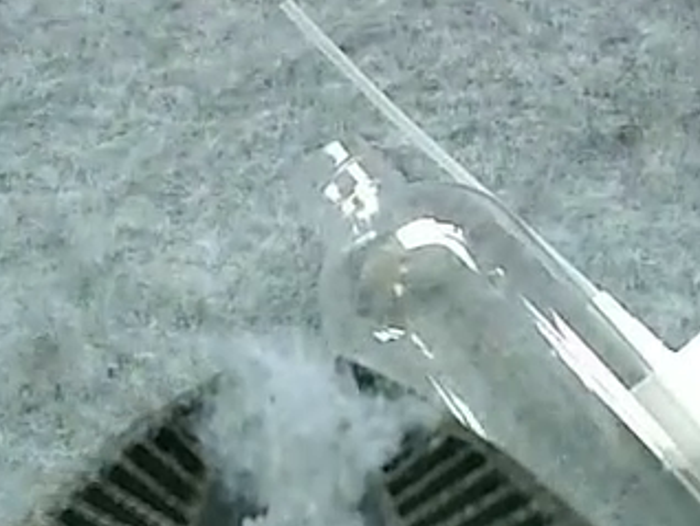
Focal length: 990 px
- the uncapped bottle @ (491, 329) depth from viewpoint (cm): 20.4
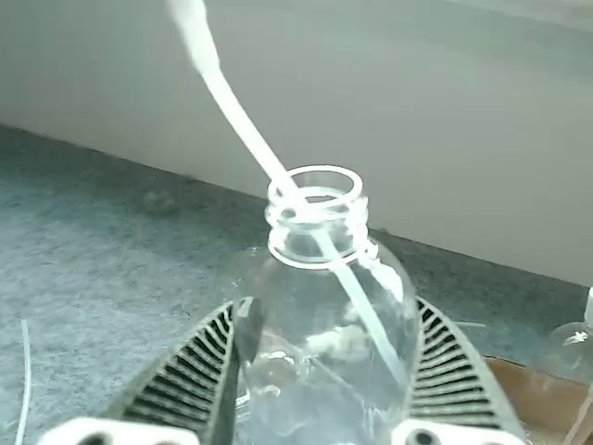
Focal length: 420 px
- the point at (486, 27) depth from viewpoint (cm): 38.2
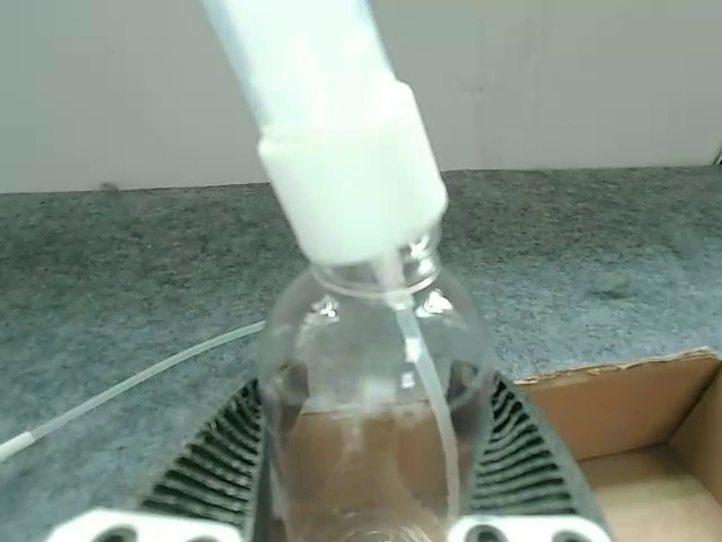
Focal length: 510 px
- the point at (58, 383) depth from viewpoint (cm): 18.9
